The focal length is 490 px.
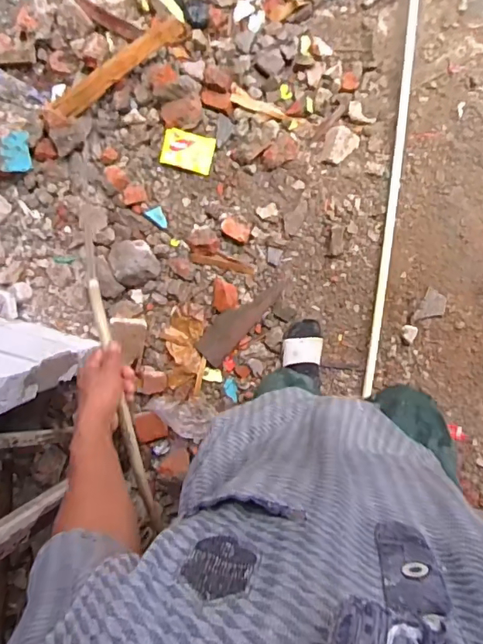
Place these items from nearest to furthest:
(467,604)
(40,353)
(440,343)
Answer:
(467,604)
(40,353)
(440,343)

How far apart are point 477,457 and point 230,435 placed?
0.997 metres

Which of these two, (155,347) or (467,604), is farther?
(155,347)

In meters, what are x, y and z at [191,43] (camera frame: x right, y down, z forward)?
(-0.141, -0.788, 1.387)

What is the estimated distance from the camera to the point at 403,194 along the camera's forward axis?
1.294 metres

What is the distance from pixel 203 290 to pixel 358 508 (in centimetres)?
107.7

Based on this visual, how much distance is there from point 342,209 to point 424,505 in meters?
1.067

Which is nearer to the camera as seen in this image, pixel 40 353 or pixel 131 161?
pixel 40 353

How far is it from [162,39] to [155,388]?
935mm

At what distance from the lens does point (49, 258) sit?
1.378m

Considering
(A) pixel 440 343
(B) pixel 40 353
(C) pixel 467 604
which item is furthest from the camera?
(A) pixel 440 343

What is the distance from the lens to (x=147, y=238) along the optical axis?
4.466 ft

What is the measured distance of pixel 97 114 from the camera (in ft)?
4.543

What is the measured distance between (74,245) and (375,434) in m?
1.049

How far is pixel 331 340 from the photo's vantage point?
4.395 feet

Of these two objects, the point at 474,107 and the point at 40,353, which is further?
the point at 474,107

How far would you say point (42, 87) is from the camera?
1.394 meters

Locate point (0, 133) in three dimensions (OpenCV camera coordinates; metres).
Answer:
(-0.668, -0.522, 1.356)

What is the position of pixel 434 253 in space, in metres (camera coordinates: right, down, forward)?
(0.505, -0.179, 1.281)

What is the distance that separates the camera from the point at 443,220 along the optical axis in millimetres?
1278

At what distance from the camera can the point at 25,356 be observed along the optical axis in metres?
1.012

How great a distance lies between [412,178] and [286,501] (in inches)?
46.84

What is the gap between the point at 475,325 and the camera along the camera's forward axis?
1.278m
